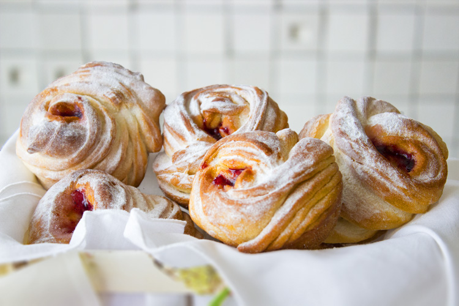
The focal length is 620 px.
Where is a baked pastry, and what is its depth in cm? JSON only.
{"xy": [93, 197], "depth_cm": 34.6}
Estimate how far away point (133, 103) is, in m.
0.396
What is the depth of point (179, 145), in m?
0.386
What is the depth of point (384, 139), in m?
0.347
